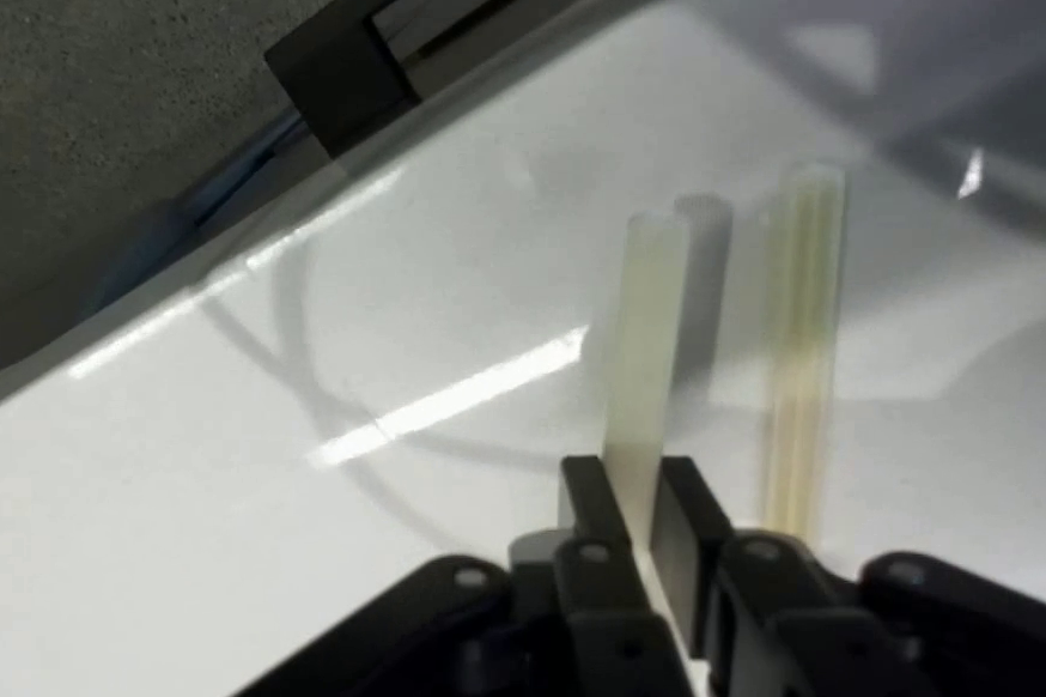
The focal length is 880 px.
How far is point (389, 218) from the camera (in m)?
0.173
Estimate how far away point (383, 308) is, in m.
0.185
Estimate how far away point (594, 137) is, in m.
0.155
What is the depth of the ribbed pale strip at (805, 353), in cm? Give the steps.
Actual size ≈ 1.2 cm
Opposite edges: (769, 352), (834, 355)
Size in the image = sqrt((834 - 769)^2 + (355 - 352)^2) = 65 px
Depth = focal length * actual size / size in the image = 880 * 1.2 / 65 = 16.2 cm
